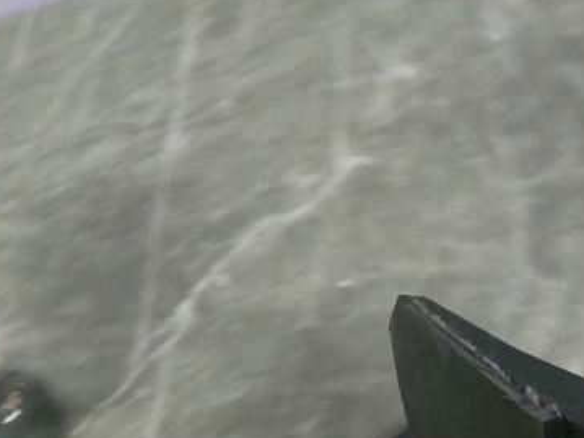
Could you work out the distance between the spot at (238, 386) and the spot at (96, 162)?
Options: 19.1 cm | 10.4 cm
19.1 cm
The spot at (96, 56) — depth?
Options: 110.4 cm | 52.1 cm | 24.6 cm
52.1 cm
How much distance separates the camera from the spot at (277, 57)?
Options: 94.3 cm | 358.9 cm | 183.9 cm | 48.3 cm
48.3 cm
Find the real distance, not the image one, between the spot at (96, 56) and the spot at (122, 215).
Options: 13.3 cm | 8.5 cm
13.3 cm
